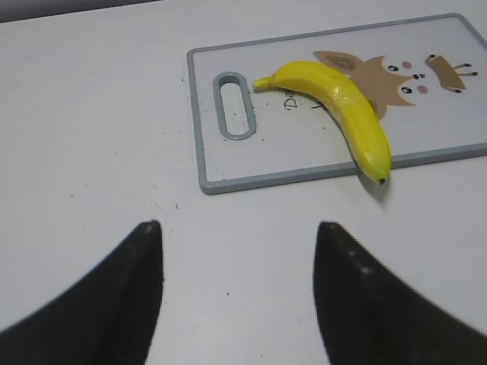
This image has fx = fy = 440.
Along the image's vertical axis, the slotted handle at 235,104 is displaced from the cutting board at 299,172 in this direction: up.
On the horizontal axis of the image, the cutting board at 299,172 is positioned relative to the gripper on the right.
